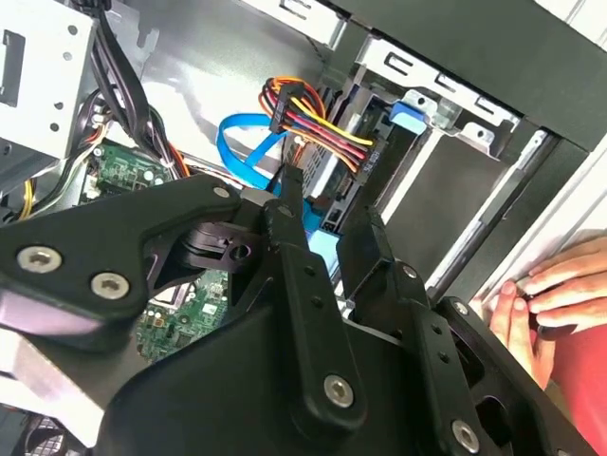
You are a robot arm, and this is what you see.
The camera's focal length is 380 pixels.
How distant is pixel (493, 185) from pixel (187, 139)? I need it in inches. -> That's roughly 9.7 inches.
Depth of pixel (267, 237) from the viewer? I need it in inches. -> It's about 4.4 inches away.
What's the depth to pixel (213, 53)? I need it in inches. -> It's about 11.7 inches away.
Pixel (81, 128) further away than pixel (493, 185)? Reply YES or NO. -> YES
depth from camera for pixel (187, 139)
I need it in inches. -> 12.9 inches, roughly.
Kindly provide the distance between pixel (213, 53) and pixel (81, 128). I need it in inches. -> Somewhere around 4.8 inches.
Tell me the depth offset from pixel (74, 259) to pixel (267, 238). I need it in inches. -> 1.6 inches.
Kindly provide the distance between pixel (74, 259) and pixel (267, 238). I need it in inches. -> My estimate is 2.1 inches.
